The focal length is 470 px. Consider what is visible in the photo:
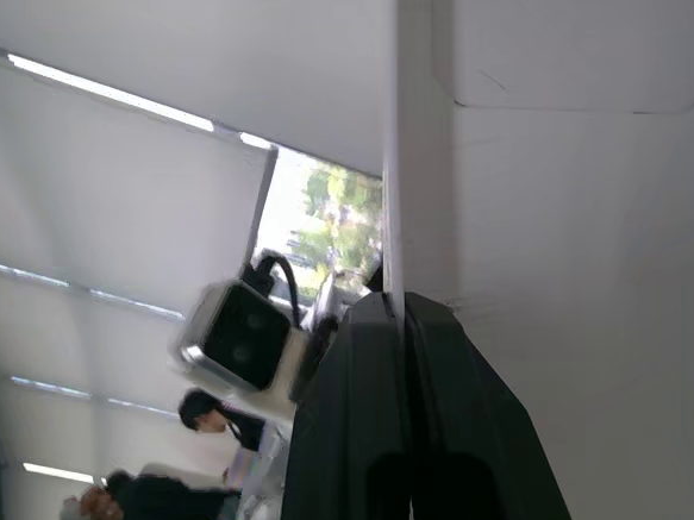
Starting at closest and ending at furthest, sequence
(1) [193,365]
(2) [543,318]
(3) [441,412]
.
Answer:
(3) [441,412], (2) [543,318], (1) [193,365]

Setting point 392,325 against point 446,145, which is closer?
point 392,325

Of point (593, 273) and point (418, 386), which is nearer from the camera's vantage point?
point (418, 386)

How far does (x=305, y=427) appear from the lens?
6.5cm

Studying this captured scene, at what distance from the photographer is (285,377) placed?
22.7 cm

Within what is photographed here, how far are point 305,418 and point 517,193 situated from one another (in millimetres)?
89

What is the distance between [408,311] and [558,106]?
0.087 metres

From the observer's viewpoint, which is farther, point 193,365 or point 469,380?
point 193,365

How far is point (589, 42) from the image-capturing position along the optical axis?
0.137m

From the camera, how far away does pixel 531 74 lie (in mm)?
133

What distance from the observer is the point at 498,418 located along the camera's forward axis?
65mm

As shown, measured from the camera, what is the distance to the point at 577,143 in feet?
0.431

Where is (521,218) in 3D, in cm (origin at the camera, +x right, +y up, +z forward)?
(4.6, 1.1, 12.4)

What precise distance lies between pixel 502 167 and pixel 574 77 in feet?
0.120

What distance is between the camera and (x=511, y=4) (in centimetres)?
13.7

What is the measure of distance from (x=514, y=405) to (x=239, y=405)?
17.9 cm

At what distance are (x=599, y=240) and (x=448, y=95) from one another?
5.7cm

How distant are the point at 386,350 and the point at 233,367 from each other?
0.157 meters

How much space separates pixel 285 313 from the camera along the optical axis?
24.2 centimetres

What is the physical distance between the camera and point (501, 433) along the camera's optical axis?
63 mm

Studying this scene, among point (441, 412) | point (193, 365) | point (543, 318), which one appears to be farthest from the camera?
point (193, 365)

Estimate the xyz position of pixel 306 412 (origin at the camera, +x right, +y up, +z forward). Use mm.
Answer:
(-6, -22, 67)

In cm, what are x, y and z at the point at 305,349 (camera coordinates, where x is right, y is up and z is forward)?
(-2.0, -4.4, 22.9)
